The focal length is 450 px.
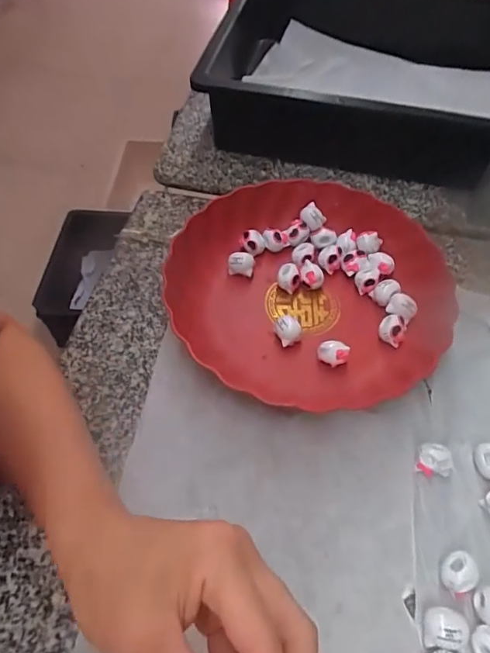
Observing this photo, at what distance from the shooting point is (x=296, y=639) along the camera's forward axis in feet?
0.627

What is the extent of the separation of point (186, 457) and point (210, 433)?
1.00 inches

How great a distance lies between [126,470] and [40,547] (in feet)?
0.240

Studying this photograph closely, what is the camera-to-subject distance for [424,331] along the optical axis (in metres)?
0.392

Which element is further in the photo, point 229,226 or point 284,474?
point 229,226

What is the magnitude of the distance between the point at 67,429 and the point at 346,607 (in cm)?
21.6

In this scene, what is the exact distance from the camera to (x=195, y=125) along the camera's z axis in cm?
58.3

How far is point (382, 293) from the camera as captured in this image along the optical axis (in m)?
0.419

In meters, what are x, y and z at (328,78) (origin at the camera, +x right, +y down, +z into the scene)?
(0.118, -0.351, 0.631)

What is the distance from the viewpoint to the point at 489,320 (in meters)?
0.414

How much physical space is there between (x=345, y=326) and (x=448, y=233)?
186mm

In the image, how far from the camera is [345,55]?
63.8 centimetres

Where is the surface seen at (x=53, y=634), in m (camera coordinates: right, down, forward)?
(-0.119, 0.192, 0.288)

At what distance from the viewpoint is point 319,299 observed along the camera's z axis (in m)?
0.435

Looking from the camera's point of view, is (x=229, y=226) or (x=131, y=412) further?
(x=229, y=226)

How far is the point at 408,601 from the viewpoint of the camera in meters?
0.301

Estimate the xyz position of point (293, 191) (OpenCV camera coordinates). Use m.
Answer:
(0.050, -0.139, 0.462)

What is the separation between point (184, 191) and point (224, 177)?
0.051 metres

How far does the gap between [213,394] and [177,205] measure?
0.795 feet

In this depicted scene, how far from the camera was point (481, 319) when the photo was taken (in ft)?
1.377

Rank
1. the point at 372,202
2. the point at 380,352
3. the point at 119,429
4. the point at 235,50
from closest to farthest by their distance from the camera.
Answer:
the point at 119,429 < the point at 380,352 < the point at 372,202 < the point at 235,50

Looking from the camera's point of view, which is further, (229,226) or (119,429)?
(229,226)

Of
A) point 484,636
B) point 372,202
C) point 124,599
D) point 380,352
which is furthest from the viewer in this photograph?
point 372,202
